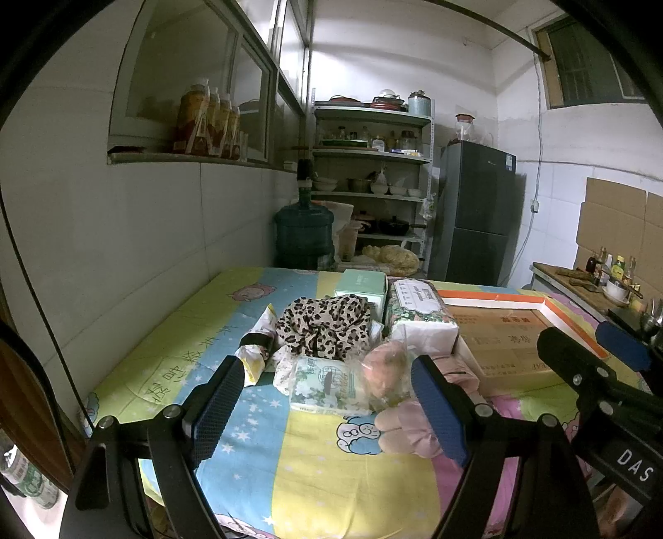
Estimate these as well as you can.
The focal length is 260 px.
Would you say the point at column 282, row 175 lies more than 110 inches from where the camera is?
Answer:
no
Would you say the point at column 381, row 259 lies more than 32 inches from where the camera is?
Answer:
yes
Would you say the point at column 344, row 501 lies more than 3 inches from where the camera is?
Answer:
yes
Would you say the point at column 245, row 204 lies more than 20 inches from where the camera is?
Answer:
yes
Would you say the point at column 373, row 392 lies more than 20 inches from where the camera is?
Answer:
no
Would you say the point at column 495, row 135 lies more than 52 inches from where the camera is?
Answer:
yes
How far back from the lens is the point at column 241, row 85? Use inches.
Answer:
27.5 inches
